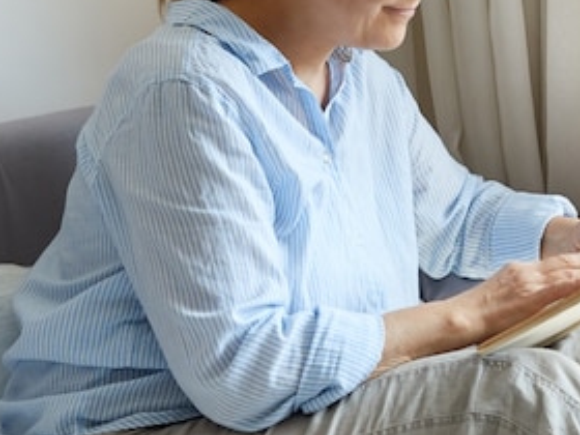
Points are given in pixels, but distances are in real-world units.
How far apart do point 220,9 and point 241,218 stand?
0.26 metres

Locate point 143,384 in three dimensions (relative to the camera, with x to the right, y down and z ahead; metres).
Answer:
(-0.14, 0.16, 1.56)

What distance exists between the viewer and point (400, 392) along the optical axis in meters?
1.43

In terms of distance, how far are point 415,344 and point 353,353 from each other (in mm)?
95

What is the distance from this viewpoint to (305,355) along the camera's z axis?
145 centimetres

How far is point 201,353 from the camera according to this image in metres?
1.45

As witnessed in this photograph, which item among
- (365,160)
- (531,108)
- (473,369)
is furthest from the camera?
(531,108)

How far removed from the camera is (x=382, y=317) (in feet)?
5.11

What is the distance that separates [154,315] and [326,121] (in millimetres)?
299

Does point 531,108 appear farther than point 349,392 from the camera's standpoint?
Yes

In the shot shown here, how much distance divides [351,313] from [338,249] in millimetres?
123

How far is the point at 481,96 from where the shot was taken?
2.19 metres

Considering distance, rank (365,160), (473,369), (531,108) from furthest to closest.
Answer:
(531,108)
(365,160)
(473,369)

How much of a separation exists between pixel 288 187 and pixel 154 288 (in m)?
0.17

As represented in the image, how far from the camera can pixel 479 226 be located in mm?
1878

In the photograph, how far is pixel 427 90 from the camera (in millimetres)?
2407

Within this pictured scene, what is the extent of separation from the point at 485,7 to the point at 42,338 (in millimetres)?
861

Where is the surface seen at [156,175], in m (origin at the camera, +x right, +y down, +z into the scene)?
(-0.12, -0.04, 1.47)

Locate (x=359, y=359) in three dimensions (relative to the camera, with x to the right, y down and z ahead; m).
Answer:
(0.06, 0.13, 1.47)

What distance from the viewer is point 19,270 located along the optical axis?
1.78 metres

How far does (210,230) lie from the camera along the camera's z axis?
1.45 m

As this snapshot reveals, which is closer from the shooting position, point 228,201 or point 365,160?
point 228,201

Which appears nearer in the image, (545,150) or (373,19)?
(373,19)
